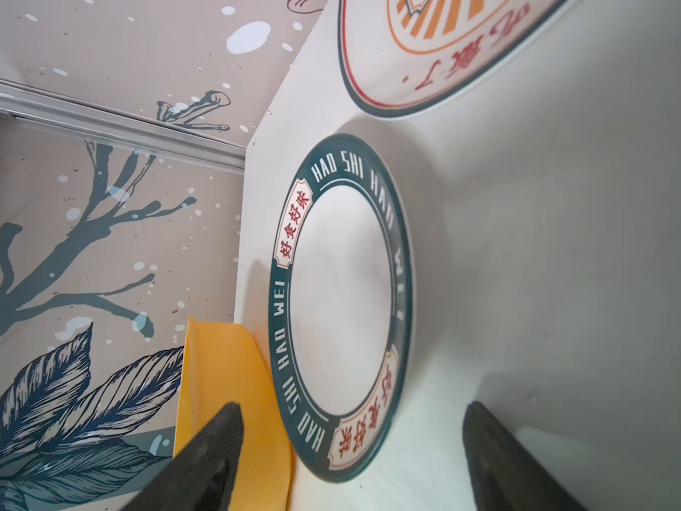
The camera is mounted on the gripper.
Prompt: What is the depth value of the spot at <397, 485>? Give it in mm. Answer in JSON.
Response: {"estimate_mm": 128}

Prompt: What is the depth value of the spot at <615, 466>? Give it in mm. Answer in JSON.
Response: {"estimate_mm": 65}

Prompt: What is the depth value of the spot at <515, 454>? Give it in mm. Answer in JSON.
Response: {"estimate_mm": 69}

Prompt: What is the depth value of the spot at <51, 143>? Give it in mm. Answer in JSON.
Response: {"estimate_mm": 455}

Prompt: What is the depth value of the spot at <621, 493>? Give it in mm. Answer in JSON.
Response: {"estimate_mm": 64}

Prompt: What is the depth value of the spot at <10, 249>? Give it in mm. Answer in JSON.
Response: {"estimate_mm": 431}

